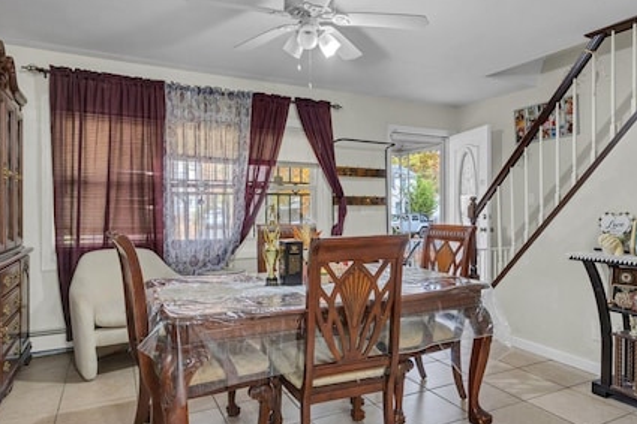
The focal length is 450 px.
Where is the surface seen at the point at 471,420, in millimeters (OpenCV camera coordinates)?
(846, 1148, 2389)

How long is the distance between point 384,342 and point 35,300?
3.20 m

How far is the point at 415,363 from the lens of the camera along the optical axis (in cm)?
315

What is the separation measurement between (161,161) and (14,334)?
67.6 inches

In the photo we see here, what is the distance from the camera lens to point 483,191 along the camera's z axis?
191 inches

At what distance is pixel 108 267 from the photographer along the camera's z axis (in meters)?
3.91

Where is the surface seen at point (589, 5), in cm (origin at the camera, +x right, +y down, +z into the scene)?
(176, -134, 280)

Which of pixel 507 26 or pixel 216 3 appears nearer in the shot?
pixel 216 3

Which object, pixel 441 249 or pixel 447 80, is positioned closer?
pixel 441 249

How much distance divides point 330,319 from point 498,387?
1.69 meters

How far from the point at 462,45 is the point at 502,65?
660 millimetres

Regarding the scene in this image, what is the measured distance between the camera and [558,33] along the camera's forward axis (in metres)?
3.27

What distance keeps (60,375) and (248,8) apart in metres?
2.91

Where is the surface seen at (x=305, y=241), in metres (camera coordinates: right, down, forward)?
(-0.07, 0.17, 2.61)

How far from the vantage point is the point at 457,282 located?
7.85ft

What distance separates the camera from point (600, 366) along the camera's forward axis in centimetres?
297

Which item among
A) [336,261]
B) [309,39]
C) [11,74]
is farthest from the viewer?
[11,74]

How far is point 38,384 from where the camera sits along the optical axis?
11.0 feet

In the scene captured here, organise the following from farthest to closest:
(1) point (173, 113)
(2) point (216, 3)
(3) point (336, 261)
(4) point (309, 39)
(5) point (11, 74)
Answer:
1. (1) point (173, 113)
2. (5) point (11, 74)
3. (4) point (309, 39)
4. (2) point (216, 3)
5. (3) point (336, 261)

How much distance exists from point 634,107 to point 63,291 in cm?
458

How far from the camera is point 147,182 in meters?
4.19

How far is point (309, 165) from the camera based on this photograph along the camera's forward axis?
4928 millimetres

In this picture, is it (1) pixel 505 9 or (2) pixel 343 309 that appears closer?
(2) pixel 343 309
